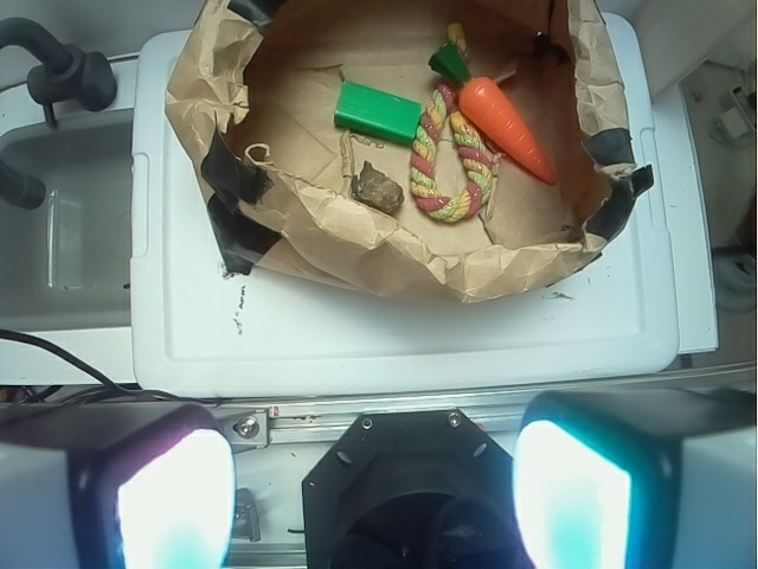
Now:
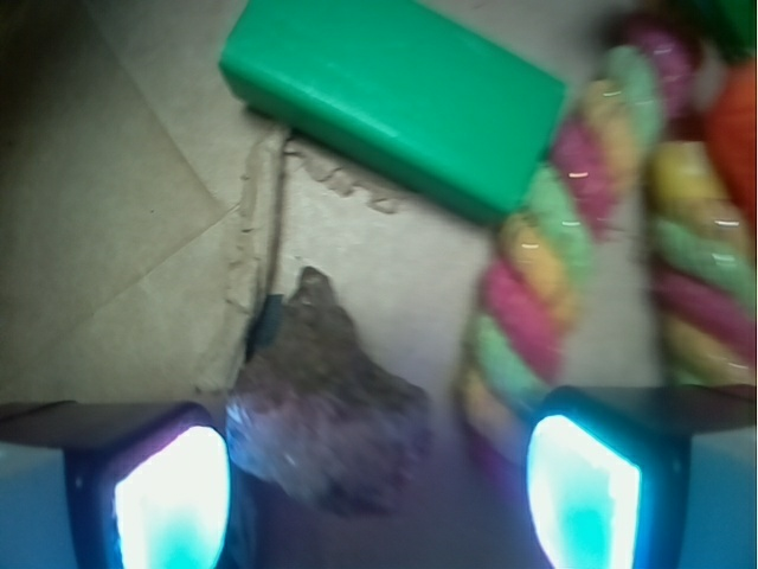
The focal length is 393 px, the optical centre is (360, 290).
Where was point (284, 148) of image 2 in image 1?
[349, 135]
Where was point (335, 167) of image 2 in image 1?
[364, 138]
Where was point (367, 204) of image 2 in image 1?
[375, 146]
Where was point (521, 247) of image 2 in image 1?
[417, 147]
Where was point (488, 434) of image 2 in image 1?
[419, 194]
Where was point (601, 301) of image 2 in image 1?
[444, 159]
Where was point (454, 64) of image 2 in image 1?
[391, 105]
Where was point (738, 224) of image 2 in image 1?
[470, 129]
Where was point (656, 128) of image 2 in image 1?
[445, 110]
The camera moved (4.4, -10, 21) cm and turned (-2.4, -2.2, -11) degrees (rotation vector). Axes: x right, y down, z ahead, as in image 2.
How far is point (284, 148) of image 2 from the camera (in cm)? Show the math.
In image 1: (349, 135)
Lens distortion: small
With the camera's turn undone = (349, 135) rotated by (2.4, 2.2, 11) degrees = (396, 118)
Parallax in x = 396 - 284 = 112 px
Pixels from centre = 396 - 360 = 36 px
Depth = (focal length * move right - pixels from centre * move ahead) / parallax = (393 * 4.4 - 36 * 21) / 112 = (1729.2 - 756) / 112 = 973.2 / 112 = 8.7 cm
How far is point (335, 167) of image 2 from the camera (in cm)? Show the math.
In image 1: (364, 138)
Lens distortion: small
With the camera's turn undone = (364, 138) rotated by (2.4, 2.2, 11) degrees = (410, 124)
Parallax in x = 410 - 335 = 75 px
Pixels from centre = 410 - 360 = 50 px
Depth = (focal length * move right - pixels from centre * move ahead) / parallax = (393 * 4.4 - 50 * 21) / 75 = (1729.2 - 1050) / 75 = 679.2 / 75 = 9.1 cm
